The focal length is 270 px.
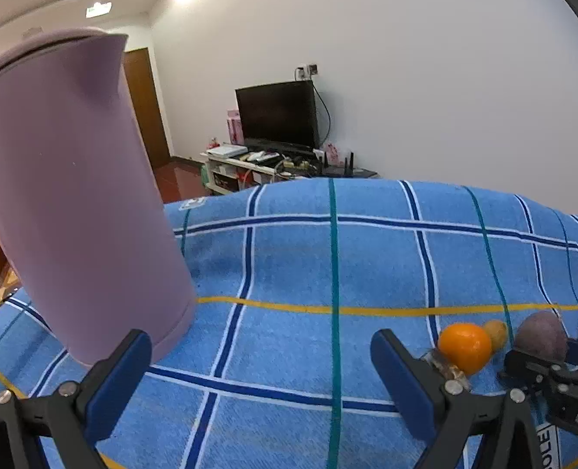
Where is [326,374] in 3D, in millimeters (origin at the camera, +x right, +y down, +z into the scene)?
(25, 88, 151)

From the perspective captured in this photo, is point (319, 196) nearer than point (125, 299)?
No

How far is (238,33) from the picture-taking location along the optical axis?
173.8cm

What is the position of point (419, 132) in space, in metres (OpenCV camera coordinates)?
(0.677, -0.530, 1.178)

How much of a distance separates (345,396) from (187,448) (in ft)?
0.326

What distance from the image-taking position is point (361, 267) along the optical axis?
0.208m

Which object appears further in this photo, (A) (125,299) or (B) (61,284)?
(A) (125,299)

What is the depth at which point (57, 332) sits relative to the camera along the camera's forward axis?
12.9 cm

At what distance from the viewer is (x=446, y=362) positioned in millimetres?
119

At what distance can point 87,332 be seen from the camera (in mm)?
129

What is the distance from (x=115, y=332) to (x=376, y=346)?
0.517ft

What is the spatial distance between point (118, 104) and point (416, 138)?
139.4cm

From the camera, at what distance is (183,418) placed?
0.123 metres

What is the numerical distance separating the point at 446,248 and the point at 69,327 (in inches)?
11.95

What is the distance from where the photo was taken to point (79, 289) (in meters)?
0.119

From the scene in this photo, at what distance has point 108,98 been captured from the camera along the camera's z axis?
0.354 ft

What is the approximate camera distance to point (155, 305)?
0.161 meters

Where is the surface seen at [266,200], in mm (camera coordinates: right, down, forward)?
(-22, -33, 256)

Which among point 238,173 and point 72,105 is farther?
point 238,173

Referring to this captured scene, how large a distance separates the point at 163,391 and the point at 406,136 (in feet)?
4.772

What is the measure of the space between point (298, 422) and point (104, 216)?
162 millimetres

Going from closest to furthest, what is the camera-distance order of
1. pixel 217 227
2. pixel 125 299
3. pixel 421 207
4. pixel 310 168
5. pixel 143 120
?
1. pixel 125 299
2. pixel 421 207
3. pixel 217 227
4. pixel 310 168
5. pixel 143 120

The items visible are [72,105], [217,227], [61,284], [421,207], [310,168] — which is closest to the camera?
[72,105]
